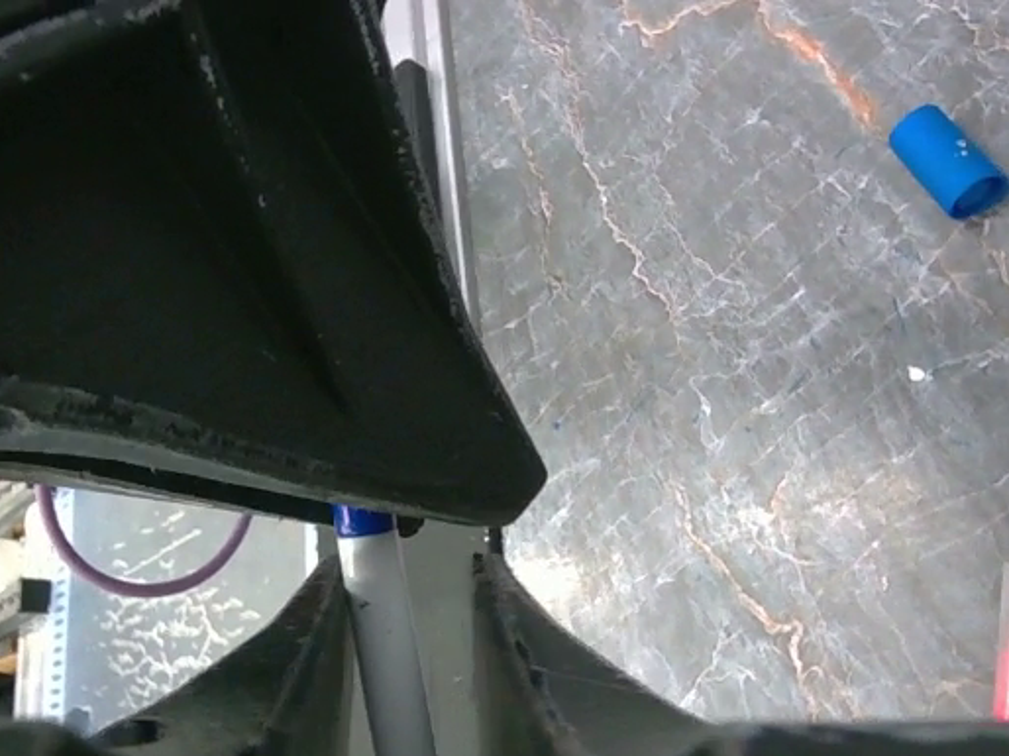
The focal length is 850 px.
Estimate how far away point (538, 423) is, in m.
0.336
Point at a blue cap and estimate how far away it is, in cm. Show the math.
Location: (939, 156)
Opposite edges: (905, 117), (989, 208)
Span in the image = √((989 - 905)² + (208 - 117)²) = 124 px
Actual span ≈ 3.3 cm
Depth = focal length · actual span / span in the image = 850 · 3.3 / 124 = 22.6 cm
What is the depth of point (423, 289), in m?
0.117
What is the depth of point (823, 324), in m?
0.256
